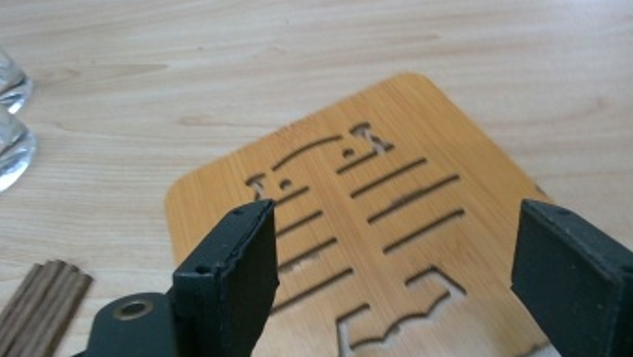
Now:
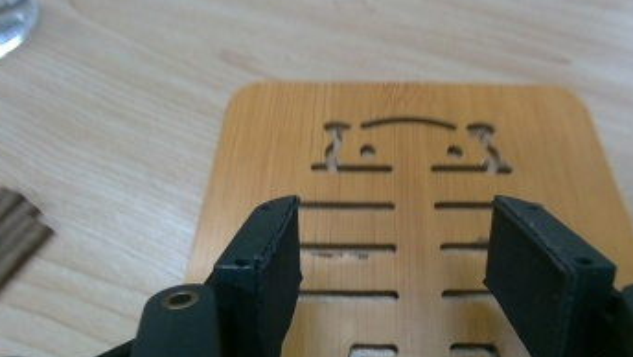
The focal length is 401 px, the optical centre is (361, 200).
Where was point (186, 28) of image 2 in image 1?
[148, 112]
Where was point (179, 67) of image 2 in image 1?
[151, 140]
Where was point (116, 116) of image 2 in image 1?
[115, 189]
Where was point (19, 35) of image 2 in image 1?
[24, 162]
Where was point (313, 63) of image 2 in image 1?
[249, 103]
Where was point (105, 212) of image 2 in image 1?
[126, 253]
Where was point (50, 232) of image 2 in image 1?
[91, 279]
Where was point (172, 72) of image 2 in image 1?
[146, 146]
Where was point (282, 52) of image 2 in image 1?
[224, 104]
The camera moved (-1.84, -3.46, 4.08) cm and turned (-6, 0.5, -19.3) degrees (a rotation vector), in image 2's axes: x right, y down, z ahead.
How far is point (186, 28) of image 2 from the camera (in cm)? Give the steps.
In image 1: (148, 112)
Lens distortion: small
Without the rotation = (148, 112) rotated by (6, -0.5, 19.3) degrees = (185, -3)
Disparity in y = -3 - 28 = -31 px
Pixels from centre = -3 - 200 = -203 px
Depth = (focal length · move down - pixels from centre · move ahead) / disparity = (401 · (-3.46) - (-203) · 4.08) / (-31) = (-1387.46 - (-828.24)) / (-31) = -559.22 / (-31) = 18.0 cm
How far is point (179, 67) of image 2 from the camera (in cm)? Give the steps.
In image 1: (151, 140)
Lens distortion: small
Without the rotation = (151, 140) rotated by (6, -0.5, 19.3) degrees = (180, 27)
Disparity in y = 27 - 67 = -40 px
Pixels from centre = 27 - 200 = -173 px
Depth = (focal length · move down - pixels from centre · move ahead) / disparity = (401 · (-3.46) - (-173) · 4.08) / (-40) = (-1387.46 - (-705.84)) / (-40) = -681.62 / (-40) = 17.0 cm
